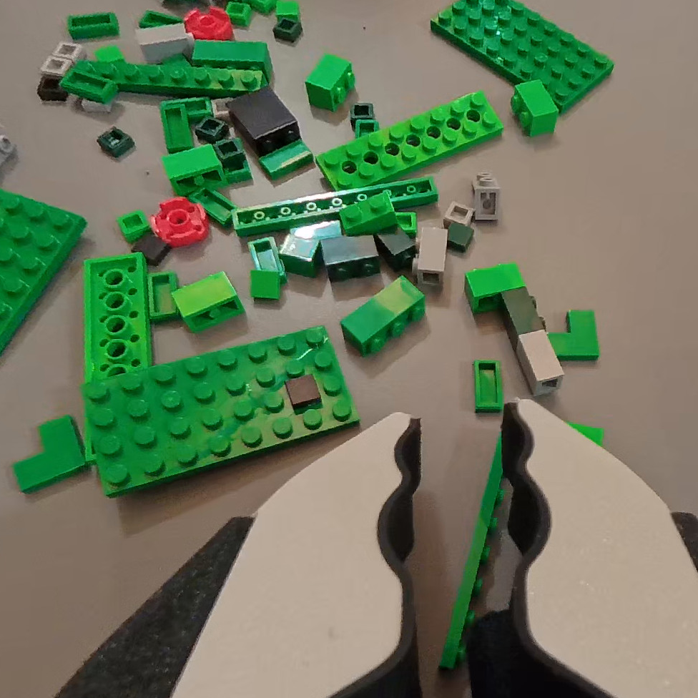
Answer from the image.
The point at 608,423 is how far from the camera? 6.0 inches
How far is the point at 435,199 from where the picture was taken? 7.8 inches
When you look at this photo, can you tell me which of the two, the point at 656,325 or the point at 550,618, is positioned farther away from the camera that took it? The point at 656,325
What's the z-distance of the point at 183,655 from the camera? 2.8 inches
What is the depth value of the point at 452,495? 5.8 inches
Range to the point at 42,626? 5.7 inches
